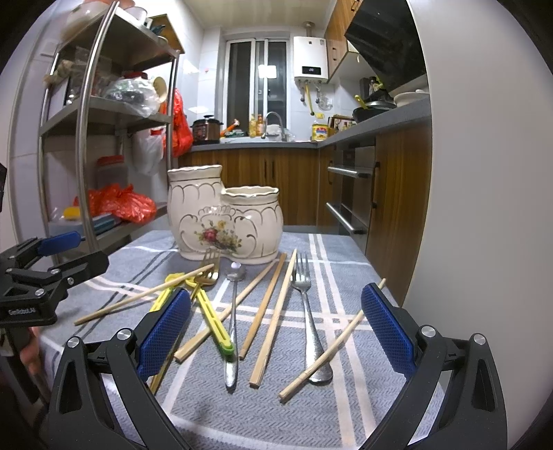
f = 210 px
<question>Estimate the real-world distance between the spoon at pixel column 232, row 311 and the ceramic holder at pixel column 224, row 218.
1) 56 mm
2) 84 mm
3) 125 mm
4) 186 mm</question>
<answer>3</answer>
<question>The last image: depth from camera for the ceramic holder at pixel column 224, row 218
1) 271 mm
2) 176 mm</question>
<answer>1</answer>
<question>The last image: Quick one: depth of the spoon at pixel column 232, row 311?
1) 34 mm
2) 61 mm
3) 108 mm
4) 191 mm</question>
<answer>4</answer>
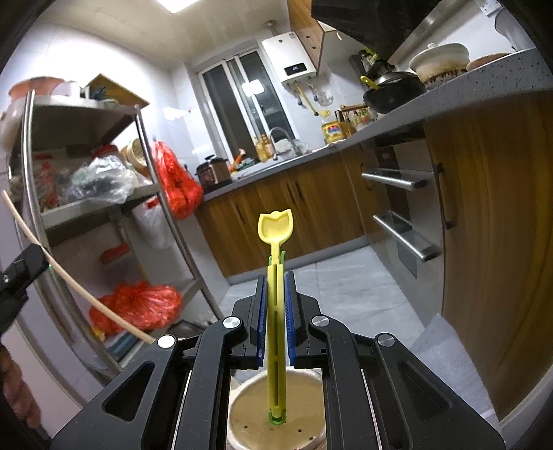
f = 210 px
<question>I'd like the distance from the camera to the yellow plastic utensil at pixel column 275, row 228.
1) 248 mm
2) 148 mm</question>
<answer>2</answer>
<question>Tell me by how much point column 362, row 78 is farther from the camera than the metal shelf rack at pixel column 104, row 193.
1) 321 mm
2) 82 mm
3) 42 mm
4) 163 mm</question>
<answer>4</answer>
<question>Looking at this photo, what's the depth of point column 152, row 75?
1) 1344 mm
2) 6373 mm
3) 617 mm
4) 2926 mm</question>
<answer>1</answer>
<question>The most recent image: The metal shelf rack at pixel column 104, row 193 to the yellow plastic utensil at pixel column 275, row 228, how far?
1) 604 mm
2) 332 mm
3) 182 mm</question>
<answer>1</answer>
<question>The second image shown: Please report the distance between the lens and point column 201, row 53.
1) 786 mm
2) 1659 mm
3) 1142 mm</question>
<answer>2</answer>
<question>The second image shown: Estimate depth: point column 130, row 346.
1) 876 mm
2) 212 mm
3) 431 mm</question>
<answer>3</answer>
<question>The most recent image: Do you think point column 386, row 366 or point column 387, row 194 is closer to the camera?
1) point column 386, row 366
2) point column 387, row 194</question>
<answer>1</answer>
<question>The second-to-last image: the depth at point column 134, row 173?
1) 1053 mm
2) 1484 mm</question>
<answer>1</answer>
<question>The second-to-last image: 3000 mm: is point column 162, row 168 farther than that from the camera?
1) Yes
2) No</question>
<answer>2</answer>
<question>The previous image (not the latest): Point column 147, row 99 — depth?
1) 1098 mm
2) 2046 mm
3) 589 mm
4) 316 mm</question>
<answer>3</answer>
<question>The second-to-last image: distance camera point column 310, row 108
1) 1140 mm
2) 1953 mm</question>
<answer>2</answer>
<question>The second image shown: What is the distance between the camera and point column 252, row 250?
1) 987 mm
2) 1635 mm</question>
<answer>2</answer>
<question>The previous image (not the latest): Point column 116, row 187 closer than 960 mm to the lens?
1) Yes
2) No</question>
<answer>1</answer>
